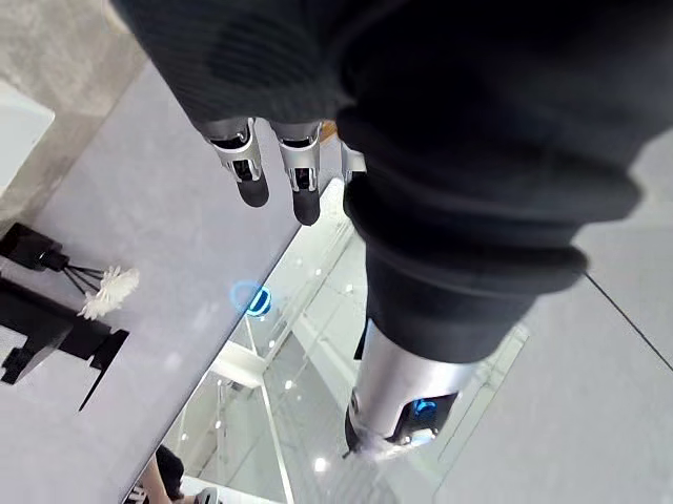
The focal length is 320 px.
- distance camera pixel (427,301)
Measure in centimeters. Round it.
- Depth: 14 cm.
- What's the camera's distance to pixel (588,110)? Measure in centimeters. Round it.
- 7 cm.
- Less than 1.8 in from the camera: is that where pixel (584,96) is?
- No
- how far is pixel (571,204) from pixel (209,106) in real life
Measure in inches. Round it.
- The distance is about 4 in.
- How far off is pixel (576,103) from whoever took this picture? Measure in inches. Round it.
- Roughly 3 in.
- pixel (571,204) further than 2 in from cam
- Yes
